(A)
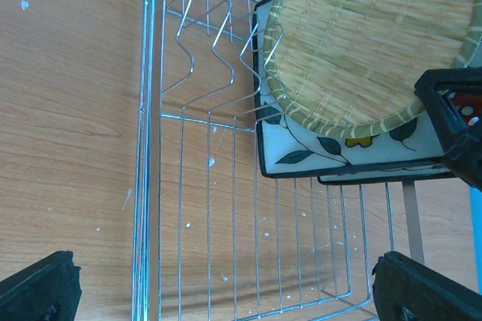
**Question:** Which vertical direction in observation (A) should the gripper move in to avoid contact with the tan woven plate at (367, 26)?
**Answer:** Down

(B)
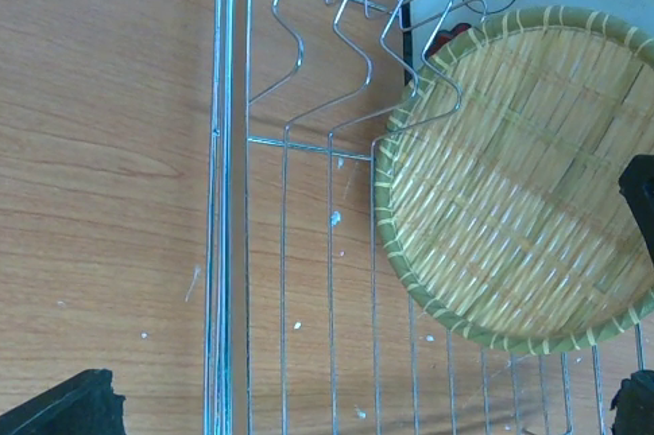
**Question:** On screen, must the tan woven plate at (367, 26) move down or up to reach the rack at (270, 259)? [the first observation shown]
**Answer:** Down

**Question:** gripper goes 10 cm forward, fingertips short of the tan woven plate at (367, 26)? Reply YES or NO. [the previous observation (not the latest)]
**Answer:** YES

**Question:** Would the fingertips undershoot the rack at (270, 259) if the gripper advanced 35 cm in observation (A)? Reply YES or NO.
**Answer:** NO

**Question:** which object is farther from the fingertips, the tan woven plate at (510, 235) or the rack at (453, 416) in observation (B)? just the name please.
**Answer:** The rack

